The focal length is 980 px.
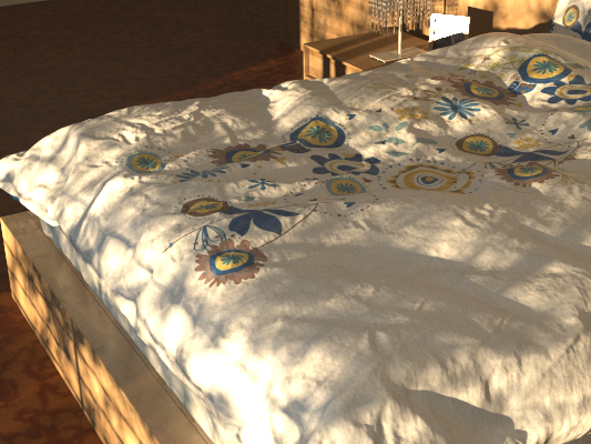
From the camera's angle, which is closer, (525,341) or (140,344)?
(525,341)

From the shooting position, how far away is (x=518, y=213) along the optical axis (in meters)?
2.05

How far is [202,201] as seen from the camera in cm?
219

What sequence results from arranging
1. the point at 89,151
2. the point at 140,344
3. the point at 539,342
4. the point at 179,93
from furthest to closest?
the point at 179,93 → the point at 89,151 → the point at 140,344 → the point at 539,342

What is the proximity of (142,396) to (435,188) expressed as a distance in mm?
809

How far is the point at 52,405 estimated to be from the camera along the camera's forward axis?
2.50 metres

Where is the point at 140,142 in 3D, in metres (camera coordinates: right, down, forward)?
(-0.39, -0.20, 2.48)

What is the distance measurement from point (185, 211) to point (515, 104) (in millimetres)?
1072

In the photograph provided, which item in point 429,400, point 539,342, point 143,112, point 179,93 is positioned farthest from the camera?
point 179,93

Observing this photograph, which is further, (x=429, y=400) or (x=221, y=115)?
(x=221, y=115)

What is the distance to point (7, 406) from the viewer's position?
250 cm

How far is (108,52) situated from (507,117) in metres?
3.29

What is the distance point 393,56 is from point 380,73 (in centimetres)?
110

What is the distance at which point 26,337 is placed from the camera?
9.15 feet

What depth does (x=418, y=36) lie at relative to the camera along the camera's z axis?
4.42 metres

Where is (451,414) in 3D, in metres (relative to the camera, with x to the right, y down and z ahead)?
(0.25, 0.31, 1.59)

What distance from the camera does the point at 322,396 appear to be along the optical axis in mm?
1561

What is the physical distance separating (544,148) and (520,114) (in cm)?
21

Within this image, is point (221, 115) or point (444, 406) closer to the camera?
point (444, 406)

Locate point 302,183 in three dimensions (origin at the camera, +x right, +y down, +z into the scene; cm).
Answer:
(2, -9, 226)

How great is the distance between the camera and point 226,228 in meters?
2.04

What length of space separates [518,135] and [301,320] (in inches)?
41.5

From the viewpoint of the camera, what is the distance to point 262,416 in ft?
5.35
